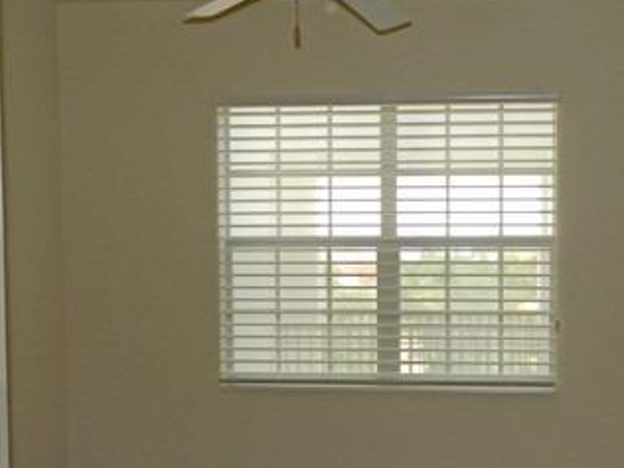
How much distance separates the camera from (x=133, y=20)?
200 inches

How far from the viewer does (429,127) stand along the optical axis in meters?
4.77

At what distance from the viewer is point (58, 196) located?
16.7ft

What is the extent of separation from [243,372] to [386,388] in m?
0.77

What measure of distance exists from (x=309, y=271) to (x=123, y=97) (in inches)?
52.5

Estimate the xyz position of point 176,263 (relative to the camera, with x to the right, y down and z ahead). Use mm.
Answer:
(-705, 163, 4993)

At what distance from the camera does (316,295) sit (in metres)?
4.88

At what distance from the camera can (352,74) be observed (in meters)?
4.83

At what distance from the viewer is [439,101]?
15.6 feet

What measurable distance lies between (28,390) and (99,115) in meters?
1.48

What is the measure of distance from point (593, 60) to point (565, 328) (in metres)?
1.36

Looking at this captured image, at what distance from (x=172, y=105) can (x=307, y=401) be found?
170 cm

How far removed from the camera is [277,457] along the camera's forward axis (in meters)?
4.85

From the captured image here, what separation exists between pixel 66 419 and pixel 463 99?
269cm

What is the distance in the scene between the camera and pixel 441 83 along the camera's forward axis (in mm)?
4737

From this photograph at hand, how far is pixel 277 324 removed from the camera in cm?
489

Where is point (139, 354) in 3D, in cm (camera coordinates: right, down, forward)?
(-91, 65, 501)

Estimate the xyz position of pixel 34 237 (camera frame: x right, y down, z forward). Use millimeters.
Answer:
(-1371, 31, 4823)
